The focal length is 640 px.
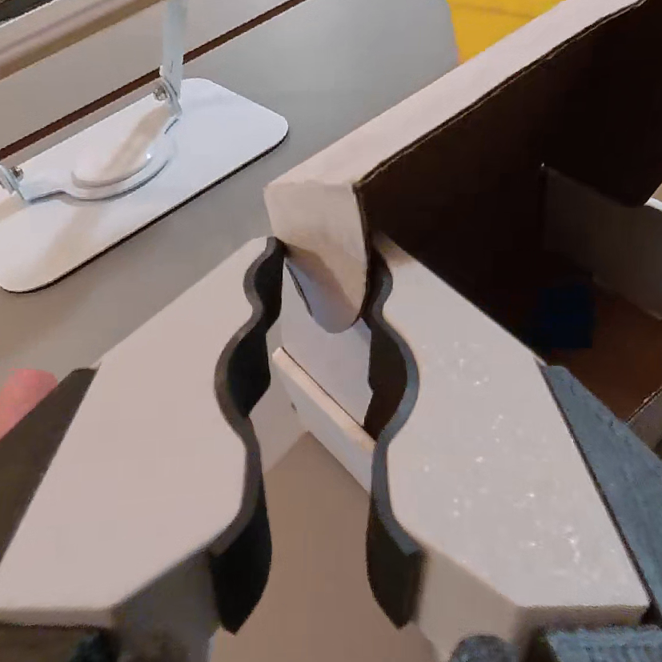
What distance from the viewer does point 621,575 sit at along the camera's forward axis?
0.225 ft

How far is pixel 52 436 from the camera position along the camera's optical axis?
84 mm

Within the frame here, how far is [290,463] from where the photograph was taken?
10.91 inches

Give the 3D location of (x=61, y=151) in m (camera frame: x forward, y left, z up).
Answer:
(0.510, 0.215, 0.145)

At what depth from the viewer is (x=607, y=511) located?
0.07 m

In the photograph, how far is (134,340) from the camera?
10.1cm

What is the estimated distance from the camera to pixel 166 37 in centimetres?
43.8

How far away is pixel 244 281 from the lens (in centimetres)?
11.5

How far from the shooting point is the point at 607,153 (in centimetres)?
24.2

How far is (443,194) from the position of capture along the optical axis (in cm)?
21.8

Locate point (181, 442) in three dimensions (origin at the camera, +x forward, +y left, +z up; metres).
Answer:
(0.083, 0.019, -0.014)
